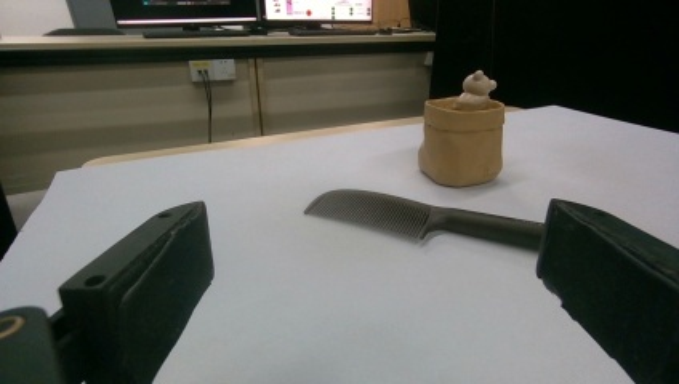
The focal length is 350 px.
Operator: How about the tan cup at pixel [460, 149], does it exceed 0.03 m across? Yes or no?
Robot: Yes.
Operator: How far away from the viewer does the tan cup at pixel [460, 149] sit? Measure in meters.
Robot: That's 0.33 m.
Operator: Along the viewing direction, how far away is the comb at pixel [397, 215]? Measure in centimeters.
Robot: It's 29 cm away.
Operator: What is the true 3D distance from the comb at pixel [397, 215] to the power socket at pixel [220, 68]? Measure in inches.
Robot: Around 51 in, point to point.
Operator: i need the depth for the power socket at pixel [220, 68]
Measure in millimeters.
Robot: Around 1364 mm.
